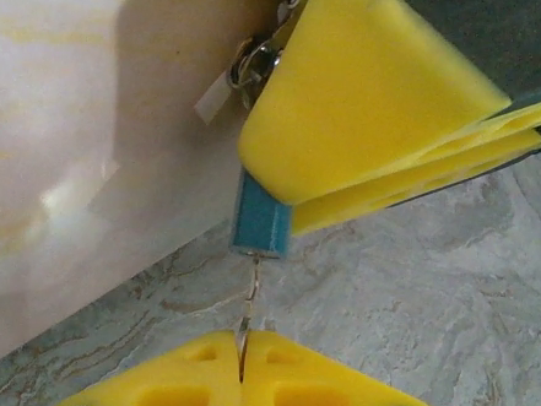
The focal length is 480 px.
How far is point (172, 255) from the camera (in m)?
0.213
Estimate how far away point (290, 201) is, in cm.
8.3
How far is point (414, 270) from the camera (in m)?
0.290
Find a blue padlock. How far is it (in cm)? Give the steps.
Position in the image: (261, 226)
Edge pixels: (235, 211), (291, 219)
Size in pixels = √((291 − 235)² + (219 − 211)²) = 57 px
Real size ≈ 1.0 cm
Depth = focal length × real size ÷ size in pixels = 480 × 1.0 ÷ 57 = 8.4 cm
